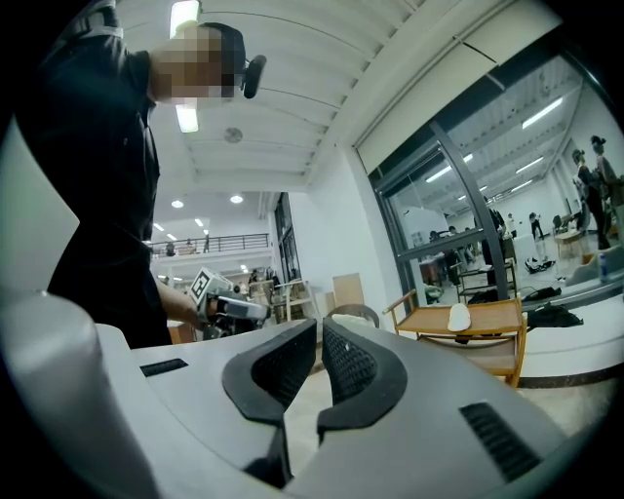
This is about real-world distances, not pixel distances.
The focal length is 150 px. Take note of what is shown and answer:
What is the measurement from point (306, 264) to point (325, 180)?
1.692 metres

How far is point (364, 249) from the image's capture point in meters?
1.516

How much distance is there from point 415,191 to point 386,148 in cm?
54.7

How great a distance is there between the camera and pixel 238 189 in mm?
2168

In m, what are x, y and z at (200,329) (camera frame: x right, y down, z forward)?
(-0.247, 0.170, 0.238)

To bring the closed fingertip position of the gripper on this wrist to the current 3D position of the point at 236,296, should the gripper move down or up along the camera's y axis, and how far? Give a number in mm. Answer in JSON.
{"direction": "down", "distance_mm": 51}

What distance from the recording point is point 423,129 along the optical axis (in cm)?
91.9

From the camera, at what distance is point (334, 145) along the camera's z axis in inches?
68.32

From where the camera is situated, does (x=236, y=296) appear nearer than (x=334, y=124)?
Yes

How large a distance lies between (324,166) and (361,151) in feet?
2.012

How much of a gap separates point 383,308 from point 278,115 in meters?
2.432

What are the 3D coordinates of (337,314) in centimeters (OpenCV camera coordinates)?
(21.3, 70.2, 150.0)

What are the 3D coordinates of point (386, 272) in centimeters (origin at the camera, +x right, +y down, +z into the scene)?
(67.2, 23.0, 136.2)

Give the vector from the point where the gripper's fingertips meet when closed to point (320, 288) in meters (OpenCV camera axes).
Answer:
(0.049, 0.663, 2.476)

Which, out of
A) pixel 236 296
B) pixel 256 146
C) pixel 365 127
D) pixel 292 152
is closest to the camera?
pixel 236 296

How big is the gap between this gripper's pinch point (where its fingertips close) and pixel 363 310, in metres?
1.555

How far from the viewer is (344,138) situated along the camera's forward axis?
1.557 meters

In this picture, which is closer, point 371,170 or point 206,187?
point 371,170

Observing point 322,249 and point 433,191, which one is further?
point 322,249

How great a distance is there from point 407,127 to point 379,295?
1.666 meters

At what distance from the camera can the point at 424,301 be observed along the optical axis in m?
1.519

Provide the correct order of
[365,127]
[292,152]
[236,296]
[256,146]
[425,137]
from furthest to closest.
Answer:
[292,152] > [256,146] > [365,127] > [425,137] > [236,296]

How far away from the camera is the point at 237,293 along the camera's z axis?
299 mm

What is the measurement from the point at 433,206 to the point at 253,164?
2498 millimetres

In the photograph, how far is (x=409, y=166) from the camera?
115.5 centimetres

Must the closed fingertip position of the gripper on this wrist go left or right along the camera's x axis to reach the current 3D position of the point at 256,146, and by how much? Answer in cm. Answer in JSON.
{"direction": "left", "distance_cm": 85.3}

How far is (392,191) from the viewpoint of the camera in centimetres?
149.5
